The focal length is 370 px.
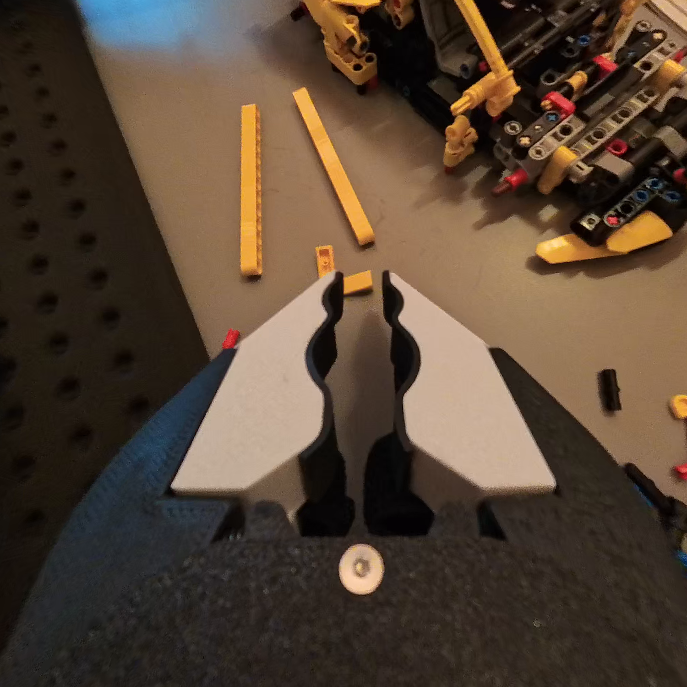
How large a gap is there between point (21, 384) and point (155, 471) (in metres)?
0.139

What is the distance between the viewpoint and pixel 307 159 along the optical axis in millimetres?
193

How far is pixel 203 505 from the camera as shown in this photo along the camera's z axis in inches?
2.58

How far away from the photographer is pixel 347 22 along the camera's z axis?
0.161 m

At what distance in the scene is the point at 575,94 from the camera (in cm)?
14.9

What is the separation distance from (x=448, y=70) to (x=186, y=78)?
6.25 inches

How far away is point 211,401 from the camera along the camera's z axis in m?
0.083

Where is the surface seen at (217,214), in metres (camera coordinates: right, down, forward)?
(-0.066, -0.070, 0.195)

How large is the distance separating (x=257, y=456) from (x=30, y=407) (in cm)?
14.5

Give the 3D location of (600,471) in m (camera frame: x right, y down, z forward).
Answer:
(0.046, 0.022, 0.065)

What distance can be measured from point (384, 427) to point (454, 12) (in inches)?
7.76

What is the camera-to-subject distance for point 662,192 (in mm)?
133

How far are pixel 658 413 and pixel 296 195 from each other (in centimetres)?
18.9

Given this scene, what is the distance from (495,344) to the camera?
156 millimetres

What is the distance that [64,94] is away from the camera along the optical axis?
0.206 meters

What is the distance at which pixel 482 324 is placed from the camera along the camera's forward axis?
0.159m

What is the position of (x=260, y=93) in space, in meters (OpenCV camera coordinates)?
(-0.048, -0.148, 0.208)
